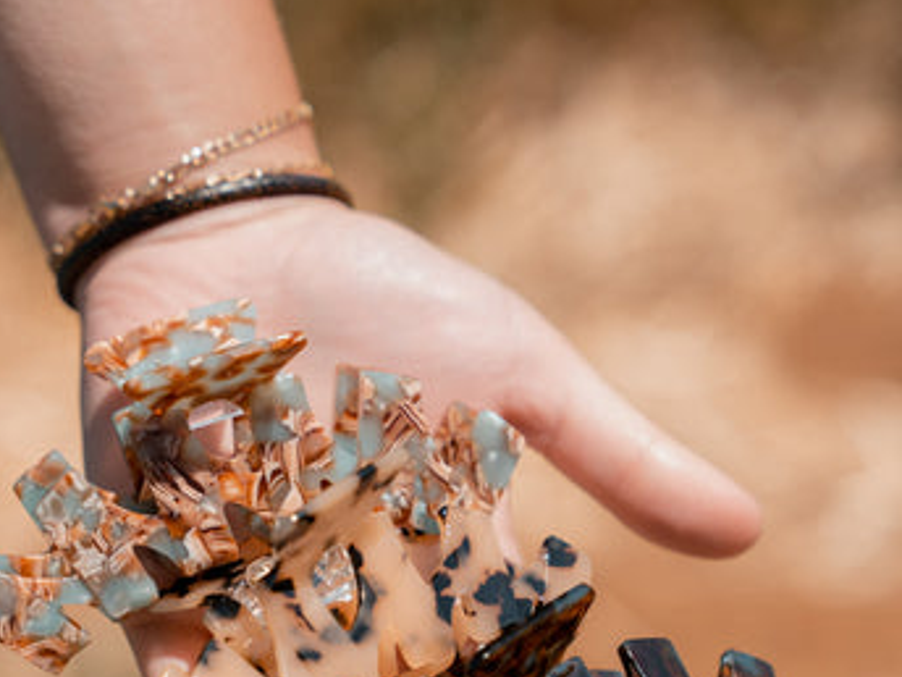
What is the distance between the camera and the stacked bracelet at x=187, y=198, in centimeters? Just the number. 43.5
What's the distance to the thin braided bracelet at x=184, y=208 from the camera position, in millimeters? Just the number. 436
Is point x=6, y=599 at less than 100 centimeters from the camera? yes
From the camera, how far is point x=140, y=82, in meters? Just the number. 0.424
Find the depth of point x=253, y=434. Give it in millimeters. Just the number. 435
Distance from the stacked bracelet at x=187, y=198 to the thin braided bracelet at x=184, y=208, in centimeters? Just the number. 0.2
